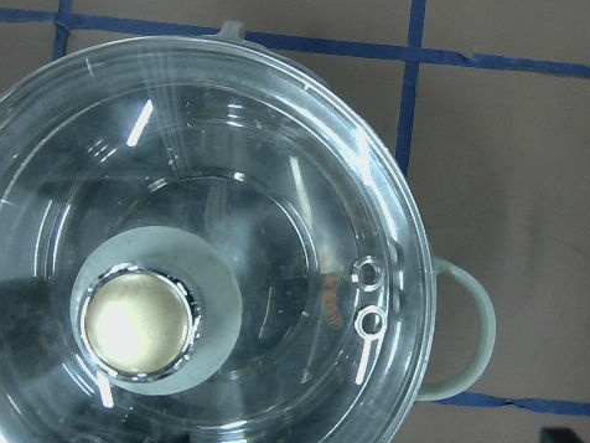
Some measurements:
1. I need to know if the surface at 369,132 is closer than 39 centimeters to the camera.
Yes.
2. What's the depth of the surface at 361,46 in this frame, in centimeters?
39.7 centimeters or so.
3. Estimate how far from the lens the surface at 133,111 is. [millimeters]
Roughly 310 millimeters.
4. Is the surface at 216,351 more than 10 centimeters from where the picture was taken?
Yes.
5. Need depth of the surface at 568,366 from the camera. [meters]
0.397 meters.
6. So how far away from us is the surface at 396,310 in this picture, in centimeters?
27.7 centimeters, roughly.
